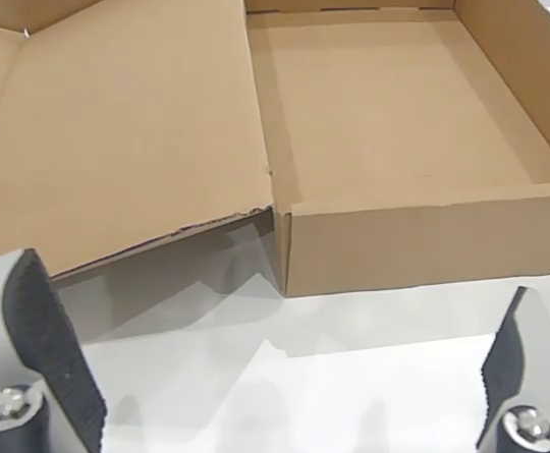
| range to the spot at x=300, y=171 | 338 millimeters |
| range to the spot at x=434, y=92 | 398 millimeters |
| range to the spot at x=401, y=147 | 355 millimeters |
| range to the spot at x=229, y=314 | 263 millimeters |
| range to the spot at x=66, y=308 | 264 millimeters |
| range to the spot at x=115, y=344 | 249 millimeters |
